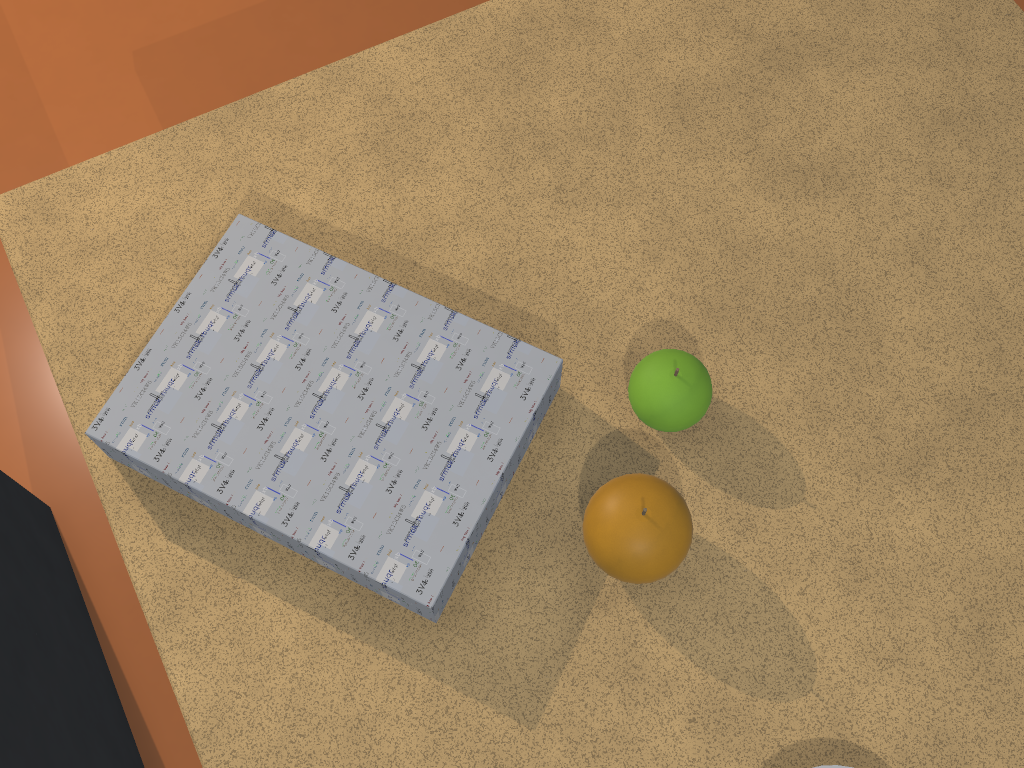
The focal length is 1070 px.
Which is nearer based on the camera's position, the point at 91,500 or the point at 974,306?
the point at 974,306

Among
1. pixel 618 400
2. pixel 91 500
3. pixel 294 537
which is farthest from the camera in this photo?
pixel 91 500

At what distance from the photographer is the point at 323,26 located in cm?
182.9

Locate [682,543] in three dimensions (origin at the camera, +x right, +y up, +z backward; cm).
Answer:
(12.0, -11.2, -75.1)

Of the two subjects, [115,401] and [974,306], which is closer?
[115,401]

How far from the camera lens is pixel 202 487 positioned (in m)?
0.77

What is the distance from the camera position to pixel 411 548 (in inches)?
29.63

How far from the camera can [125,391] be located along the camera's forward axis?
2.621 feet

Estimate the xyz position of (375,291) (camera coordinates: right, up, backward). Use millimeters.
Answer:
(-106, 72, -834)

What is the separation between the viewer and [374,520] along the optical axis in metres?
0.76

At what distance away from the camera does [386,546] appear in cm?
75.3

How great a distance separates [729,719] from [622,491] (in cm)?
17.9

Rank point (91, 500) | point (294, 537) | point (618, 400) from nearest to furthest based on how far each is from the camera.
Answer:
point (294, 537) → point (618, 400) → point (91, 500)

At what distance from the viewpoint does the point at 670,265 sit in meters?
0.91

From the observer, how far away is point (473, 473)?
775 mm

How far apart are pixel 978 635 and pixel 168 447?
609mm

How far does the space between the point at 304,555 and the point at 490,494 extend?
15.1 cm

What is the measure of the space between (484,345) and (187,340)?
0.23m

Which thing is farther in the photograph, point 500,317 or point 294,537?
point 500,317

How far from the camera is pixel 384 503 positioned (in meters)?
0.77

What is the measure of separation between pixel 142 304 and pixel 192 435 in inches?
6.43

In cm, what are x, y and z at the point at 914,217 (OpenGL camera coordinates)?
(34.9, 14.4, -92.7)

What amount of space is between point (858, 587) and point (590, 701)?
0.22 m
